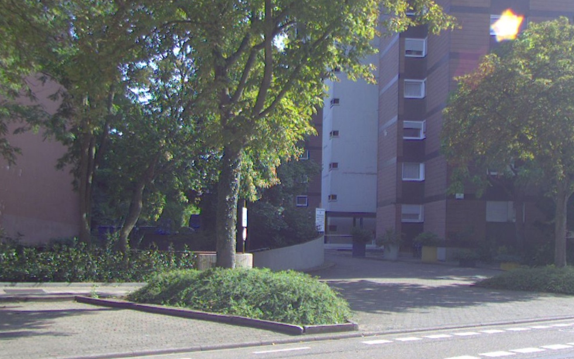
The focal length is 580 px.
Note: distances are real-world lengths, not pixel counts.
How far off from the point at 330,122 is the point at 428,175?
15.9m

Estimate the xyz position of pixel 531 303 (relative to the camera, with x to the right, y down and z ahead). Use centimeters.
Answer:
(582, 285, 1364)

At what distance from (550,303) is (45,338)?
1156 centimetres

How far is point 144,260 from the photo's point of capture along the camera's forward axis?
660 inches

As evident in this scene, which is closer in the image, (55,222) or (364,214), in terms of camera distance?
(55,222)

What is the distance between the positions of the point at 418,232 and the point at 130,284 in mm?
21495

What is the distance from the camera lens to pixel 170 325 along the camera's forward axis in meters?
9.30

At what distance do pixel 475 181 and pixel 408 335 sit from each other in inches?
1123

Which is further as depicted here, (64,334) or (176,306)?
(176,306)

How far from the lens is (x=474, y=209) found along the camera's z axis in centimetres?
3572

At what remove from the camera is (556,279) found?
17.9 m

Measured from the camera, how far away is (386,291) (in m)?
15.2

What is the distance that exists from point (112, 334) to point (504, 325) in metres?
6.88

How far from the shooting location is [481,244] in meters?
33.3

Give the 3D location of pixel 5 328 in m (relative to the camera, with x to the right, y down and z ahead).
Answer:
(-4.30, 2.19, 8.54)

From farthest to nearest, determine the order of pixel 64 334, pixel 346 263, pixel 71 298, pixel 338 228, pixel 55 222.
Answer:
1. pixel 338 228
2. pixel 55 222
3. pixel 346 263
4. pixel 71 298
5. pixel 64 334

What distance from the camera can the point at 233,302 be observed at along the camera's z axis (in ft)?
35.2

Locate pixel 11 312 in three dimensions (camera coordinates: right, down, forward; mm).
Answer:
(-4916, 2276, 10006)

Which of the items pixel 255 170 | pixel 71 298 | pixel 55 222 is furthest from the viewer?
pixel 55 222

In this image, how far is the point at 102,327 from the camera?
892cm

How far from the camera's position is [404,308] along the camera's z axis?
12.4 meters

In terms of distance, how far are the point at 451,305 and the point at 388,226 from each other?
22.9 metres

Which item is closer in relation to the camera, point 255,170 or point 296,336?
point 296,336
